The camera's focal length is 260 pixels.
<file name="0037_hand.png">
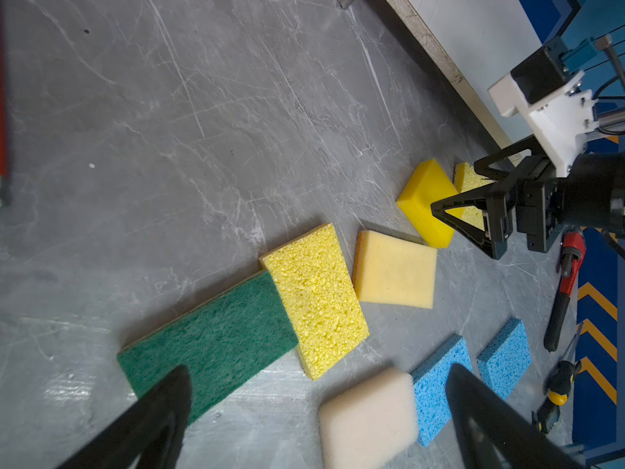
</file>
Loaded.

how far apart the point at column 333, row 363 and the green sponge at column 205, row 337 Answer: approx. 12.2 cm
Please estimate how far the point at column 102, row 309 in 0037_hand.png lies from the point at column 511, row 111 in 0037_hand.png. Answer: approx. 34.9 cm
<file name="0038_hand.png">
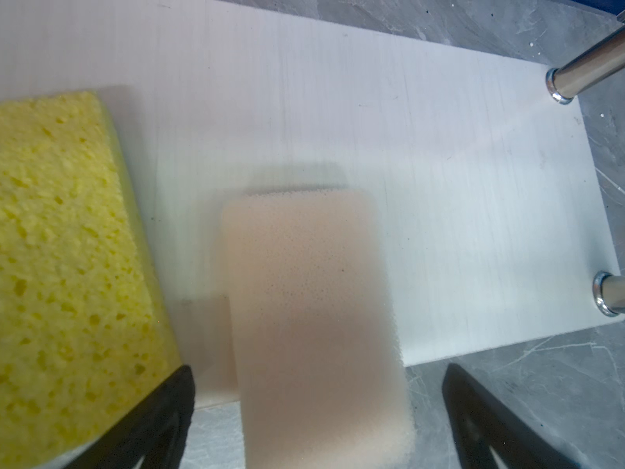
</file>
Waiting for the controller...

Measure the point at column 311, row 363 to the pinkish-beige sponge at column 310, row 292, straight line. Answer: approx. 2.6 cm
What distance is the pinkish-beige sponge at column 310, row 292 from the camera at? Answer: approx. 11.0 cm
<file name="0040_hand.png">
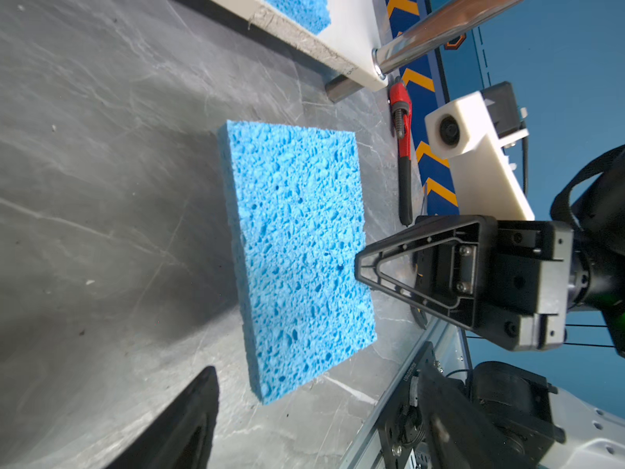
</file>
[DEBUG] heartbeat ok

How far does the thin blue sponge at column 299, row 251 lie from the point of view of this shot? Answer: approx. 14.1 cm
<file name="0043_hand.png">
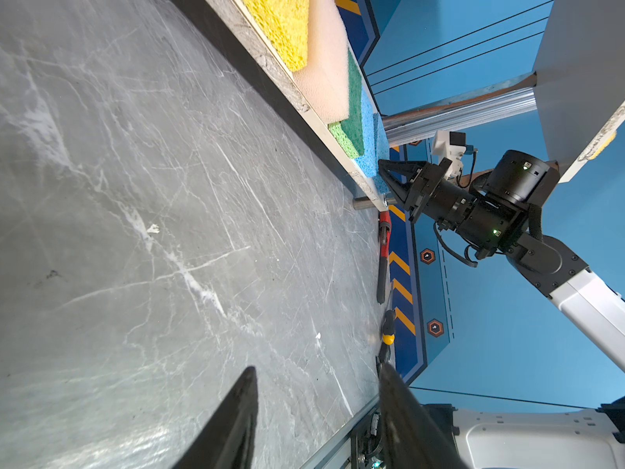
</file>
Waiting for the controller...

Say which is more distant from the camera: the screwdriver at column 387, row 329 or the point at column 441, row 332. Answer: the point at column 441, row 332
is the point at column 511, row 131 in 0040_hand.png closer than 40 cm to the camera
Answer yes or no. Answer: yes
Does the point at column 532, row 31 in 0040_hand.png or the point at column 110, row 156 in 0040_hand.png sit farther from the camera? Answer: the point at column 532, row 31 in 0040_hand.png
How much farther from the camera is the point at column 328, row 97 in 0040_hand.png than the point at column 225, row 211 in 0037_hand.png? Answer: 8.6 cm
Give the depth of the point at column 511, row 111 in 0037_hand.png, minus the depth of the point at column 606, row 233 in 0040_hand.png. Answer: 4.7 cm
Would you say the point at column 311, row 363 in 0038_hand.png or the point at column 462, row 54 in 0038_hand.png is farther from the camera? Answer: the point at column 462, row 54 in 0038_hand.png
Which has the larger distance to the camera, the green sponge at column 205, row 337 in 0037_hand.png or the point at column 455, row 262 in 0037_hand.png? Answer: the point at column 455, row 262 in 0037_hand.png
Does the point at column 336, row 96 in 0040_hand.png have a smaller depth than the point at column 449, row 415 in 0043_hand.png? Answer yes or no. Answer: yes
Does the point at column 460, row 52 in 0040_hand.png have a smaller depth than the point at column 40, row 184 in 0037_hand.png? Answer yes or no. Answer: no
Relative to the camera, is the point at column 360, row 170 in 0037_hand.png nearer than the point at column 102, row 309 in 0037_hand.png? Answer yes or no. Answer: no
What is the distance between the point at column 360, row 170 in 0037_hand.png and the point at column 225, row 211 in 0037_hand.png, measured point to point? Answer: approx. 15.5 cm
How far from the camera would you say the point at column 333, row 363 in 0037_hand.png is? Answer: approx. 25.4 cm
